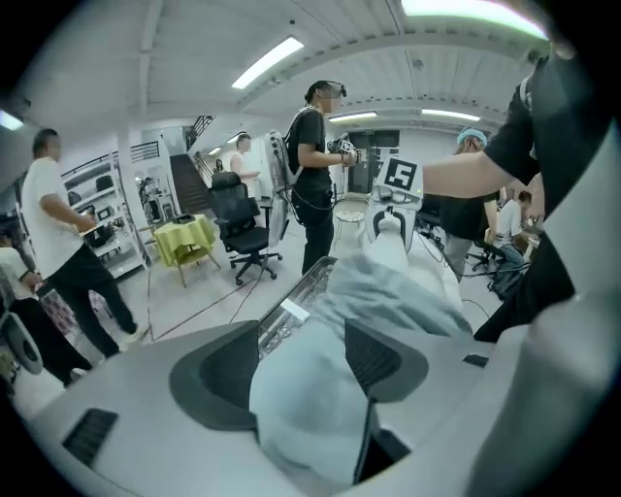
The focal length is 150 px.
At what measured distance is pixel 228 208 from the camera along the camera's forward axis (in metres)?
1.49

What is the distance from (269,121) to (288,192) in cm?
416.0

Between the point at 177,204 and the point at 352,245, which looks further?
the point at 177,204

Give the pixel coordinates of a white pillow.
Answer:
(396, 264)

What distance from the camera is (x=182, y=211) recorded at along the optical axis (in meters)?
3.83

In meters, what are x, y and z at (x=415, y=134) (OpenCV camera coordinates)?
(3.481, -3.661, 3.309)

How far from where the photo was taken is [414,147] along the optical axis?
11.555ft

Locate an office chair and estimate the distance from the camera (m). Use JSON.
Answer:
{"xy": [245, 231], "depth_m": 1.704}

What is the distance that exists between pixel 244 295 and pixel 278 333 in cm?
116.3

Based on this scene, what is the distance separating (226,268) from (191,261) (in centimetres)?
45.1

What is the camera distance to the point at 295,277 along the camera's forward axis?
1.64 metres

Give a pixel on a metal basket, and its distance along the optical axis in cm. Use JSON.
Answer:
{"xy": [294, 298], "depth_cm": 51.2}

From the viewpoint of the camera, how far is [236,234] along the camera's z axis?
1.64 metres

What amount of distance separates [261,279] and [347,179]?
17.980 feet

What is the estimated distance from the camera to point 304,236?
102.39 inches

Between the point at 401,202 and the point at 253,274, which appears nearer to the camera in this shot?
the point at 401,202

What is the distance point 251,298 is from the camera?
1.36m

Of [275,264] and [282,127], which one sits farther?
[282,127]

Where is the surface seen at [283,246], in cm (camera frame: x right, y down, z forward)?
(-37.0, -3.9, 230.7)

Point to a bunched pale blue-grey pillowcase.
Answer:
[320,397]

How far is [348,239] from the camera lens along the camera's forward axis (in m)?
2.46
